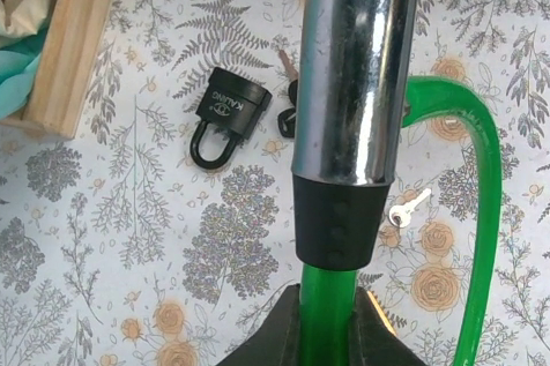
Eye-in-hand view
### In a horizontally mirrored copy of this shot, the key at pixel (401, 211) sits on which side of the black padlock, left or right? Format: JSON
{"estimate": "left"}

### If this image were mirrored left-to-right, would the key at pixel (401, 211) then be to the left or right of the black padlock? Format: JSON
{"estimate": "left"}

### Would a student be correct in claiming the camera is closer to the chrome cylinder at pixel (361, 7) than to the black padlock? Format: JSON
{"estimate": "yes"}

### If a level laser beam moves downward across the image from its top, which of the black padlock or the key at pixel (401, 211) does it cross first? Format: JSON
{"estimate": "the black padlock"}

